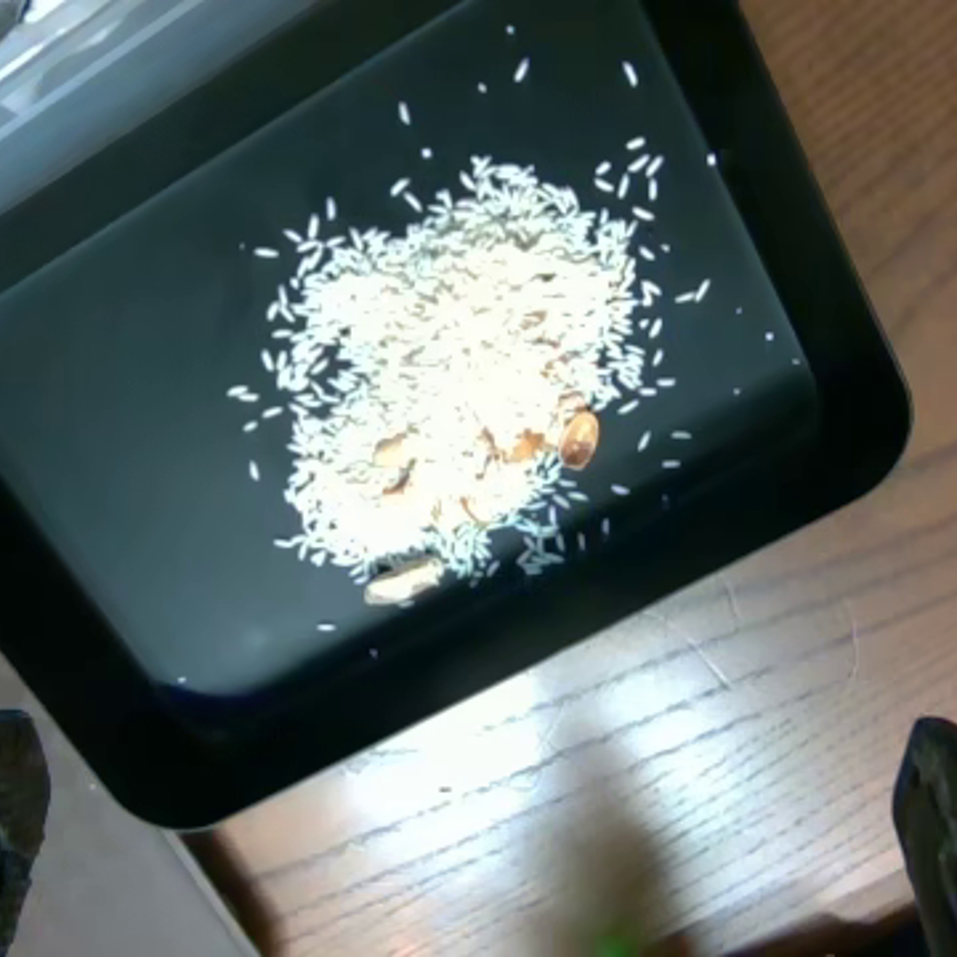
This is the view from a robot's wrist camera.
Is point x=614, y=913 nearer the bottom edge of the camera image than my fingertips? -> Yes.
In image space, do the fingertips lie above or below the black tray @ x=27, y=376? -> The fingertips appear below the black tray @ x=27, y=376 in the photo.
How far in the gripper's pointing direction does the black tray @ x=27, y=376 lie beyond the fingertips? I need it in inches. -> 7.5 inches from the fingertips.
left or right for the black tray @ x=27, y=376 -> Left!
